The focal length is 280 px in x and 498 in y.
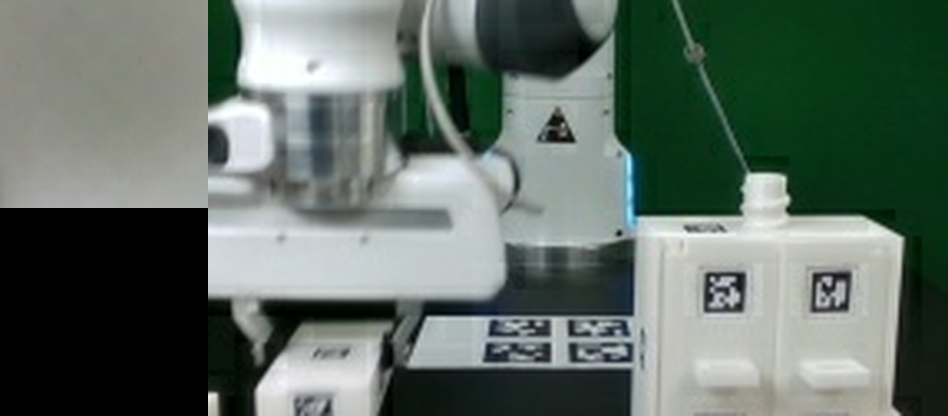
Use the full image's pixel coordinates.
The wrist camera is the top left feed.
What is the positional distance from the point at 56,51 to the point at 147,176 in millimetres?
27

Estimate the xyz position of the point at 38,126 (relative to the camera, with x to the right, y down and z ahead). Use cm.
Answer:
(-1.5, 0.3, 6.5)

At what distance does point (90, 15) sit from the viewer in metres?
0.063

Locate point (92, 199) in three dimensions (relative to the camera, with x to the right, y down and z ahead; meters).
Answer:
(-0.003, 0.013, 0.068)

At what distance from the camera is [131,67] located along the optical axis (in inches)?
2.55

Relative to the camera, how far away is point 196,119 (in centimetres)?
6.7

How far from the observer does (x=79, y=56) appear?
6.4 centimetres

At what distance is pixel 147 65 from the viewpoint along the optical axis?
65 mm

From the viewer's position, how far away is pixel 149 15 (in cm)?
6.4

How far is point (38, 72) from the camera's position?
0.064 m

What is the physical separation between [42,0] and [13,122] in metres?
0.017

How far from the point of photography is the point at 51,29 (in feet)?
0.205

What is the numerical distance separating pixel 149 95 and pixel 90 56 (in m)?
0.014

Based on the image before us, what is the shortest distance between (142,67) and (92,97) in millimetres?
12
